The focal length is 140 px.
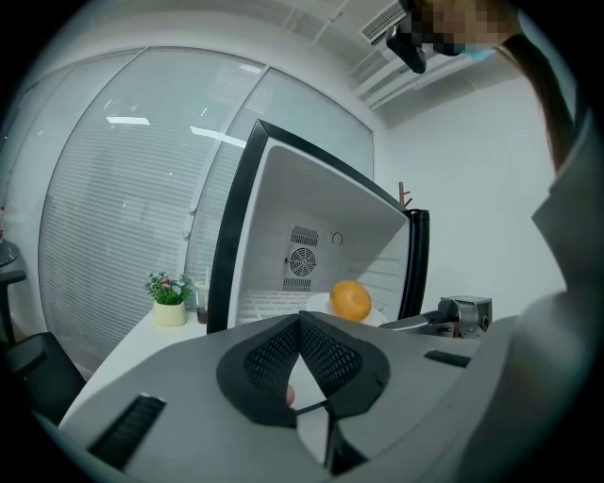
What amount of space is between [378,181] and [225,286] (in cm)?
131.7

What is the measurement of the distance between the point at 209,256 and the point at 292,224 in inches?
15.63

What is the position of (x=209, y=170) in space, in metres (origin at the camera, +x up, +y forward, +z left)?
(0.316, 0.532, 0.409)

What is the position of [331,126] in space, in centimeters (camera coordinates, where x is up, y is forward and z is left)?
(84.8, 87.8, -22.0)

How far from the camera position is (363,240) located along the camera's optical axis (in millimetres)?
430

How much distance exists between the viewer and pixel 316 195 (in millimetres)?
277

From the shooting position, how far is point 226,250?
0.132m

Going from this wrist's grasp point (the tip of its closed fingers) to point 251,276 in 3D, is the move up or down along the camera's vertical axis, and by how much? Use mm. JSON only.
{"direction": "down", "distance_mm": 37}

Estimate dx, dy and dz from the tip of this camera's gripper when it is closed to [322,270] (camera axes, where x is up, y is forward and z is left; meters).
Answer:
(-0.038, 0.328, -0.056)

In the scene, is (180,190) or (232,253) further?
(180,190)

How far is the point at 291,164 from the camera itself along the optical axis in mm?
191

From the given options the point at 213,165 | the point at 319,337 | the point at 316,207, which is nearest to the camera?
the point at 319,337

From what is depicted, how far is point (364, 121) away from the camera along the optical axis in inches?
42.11

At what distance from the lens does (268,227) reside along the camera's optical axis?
1.195ft

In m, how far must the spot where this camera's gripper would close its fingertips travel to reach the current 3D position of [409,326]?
0.145

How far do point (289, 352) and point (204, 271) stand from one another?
588mm

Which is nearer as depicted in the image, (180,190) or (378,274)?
(378,274)

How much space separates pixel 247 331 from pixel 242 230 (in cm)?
9.6

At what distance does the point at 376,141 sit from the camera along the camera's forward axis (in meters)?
1.119

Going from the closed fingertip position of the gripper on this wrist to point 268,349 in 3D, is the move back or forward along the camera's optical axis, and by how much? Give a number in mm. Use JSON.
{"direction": "back", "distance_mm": 43}

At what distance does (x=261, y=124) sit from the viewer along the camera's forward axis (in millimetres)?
148

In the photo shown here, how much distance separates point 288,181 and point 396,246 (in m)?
0.314

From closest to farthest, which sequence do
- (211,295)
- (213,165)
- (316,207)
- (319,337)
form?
(319,337) < (211,295) < (316,207) < (213,165)

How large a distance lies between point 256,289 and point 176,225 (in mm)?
459

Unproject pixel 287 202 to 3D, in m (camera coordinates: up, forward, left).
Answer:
(0.093, 0.333, 0.035)

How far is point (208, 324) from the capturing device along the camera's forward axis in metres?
0.119

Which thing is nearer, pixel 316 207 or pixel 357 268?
pixel 316 207
